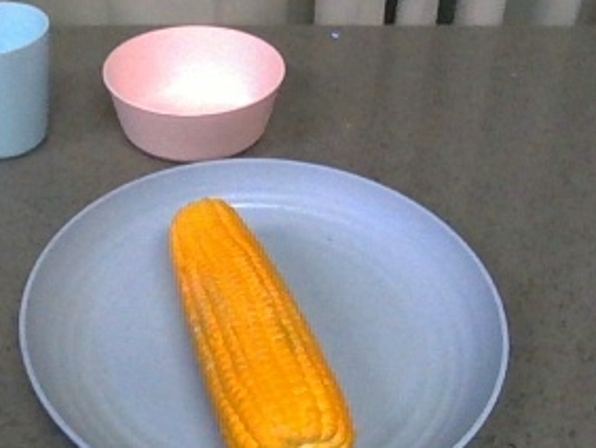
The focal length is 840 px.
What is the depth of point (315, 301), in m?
0.432
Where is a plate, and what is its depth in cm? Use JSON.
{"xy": [402, 305], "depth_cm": 42.7}
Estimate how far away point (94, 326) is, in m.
0.415
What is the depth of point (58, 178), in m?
0.539
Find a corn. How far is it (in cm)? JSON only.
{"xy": [284, 417], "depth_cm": 32.7}
